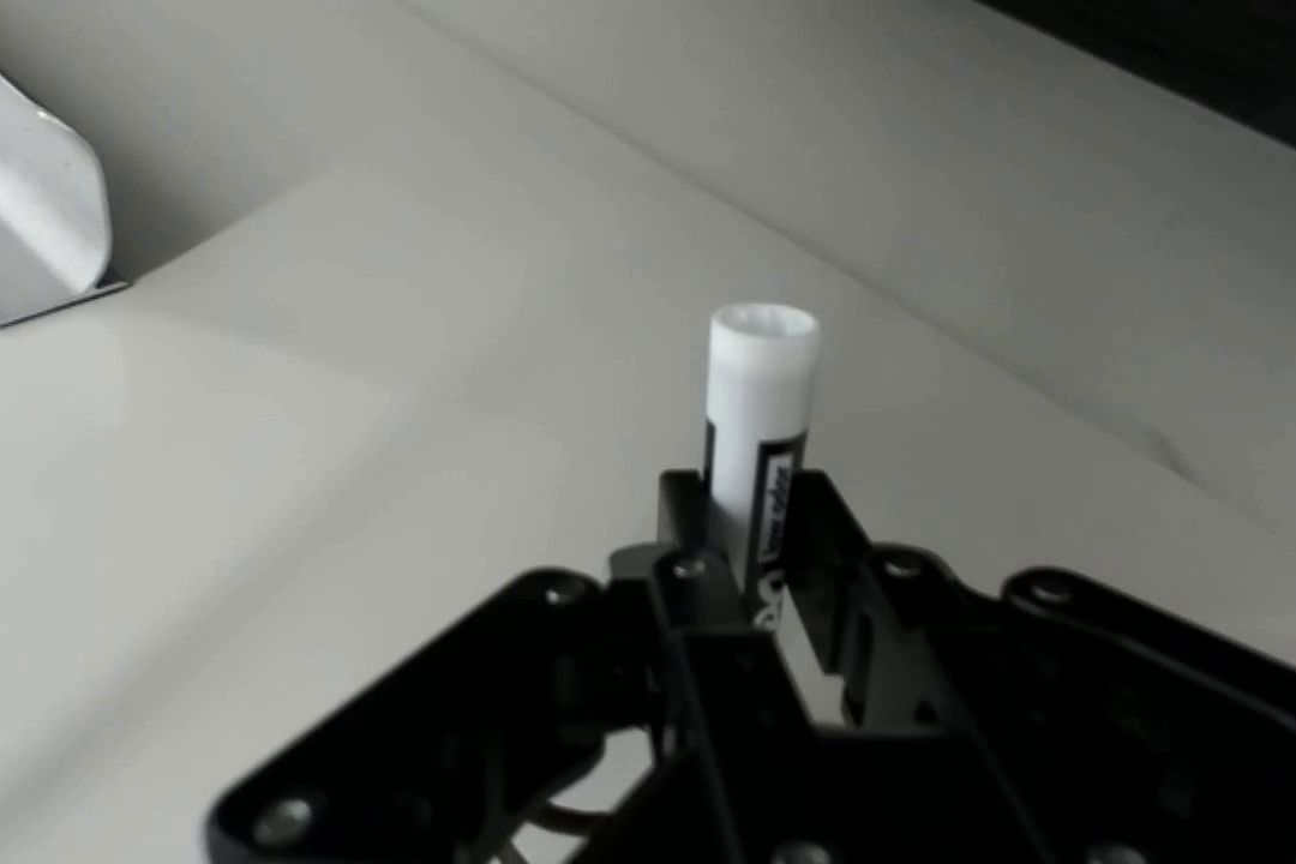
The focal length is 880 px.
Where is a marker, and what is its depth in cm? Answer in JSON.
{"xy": [763, 337], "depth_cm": 14.2}
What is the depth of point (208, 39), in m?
0.405
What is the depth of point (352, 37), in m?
0.444
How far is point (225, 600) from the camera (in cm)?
21.1
